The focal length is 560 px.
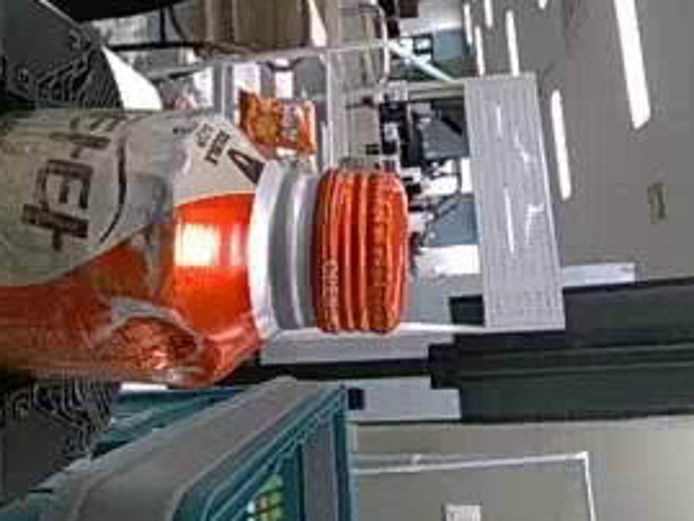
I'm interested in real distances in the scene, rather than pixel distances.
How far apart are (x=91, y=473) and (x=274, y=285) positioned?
0.133 metres

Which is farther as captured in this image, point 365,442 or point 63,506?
point 365,442

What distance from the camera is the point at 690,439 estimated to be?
199.3 centimetres

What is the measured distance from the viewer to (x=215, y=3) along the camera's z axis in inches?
79.33

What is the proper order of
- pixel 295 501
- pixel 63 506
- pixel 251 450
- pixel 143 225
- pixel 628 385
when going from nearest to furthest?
pixel 143 225 → pixel 63 506 → pixel 251 450 → pixel 295 501 → pixel 628 385

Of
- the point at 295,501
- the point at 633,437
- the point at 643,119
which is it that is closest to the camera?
the point at 295,501

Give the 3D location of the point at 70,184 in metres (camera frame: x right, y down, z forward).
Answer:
(-0.060, -0.016, 0.118)

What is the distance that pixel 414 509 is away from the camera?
2.123 m

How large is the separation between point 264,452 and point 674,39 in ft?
13.725

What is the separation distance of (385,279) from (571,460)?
2.213 m

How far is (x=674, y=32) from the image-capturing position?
3543mm

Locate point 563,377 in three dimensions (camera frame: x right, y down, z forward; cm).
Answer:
(53.8, 29.2, 141.6)

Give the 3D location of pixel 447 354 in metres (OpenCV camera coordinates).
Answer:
(0.250, 0.235, 1.416)

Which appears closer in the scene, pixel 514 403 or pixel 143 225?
pixel 143 225

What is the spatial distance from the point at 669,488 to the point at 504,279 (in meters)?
1.162

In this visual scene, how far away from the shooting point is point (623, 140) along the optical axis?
14.503 ft

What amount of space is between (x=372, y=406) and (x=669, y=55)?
3.069 metres

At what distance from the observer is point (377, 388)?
2214mm

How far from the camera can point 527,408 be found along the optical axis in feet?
4.806

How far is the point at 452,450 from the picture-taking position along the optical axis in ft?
6.998

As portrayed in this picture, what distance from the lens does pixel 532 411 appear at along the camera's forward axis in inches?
57.87

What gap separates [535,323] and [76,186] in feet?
4.672

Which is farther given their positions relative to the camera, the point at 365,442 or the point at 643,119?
the point at 643,119
